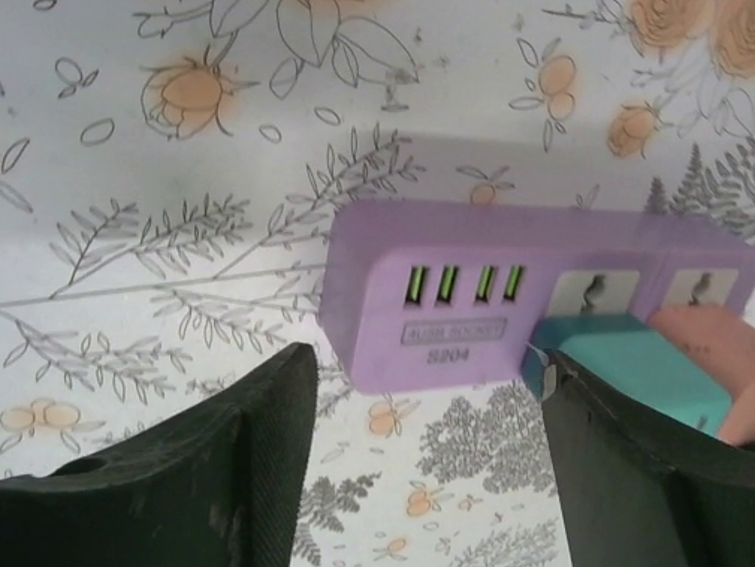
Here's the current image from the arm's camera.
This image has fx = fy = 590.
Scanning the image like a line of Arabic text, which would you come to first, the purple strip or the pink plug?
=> the pink plug
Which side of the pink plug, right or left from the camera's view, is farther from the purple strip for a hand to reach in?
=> right
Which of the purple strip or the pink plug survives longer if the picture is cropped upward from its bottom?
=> the purple strip
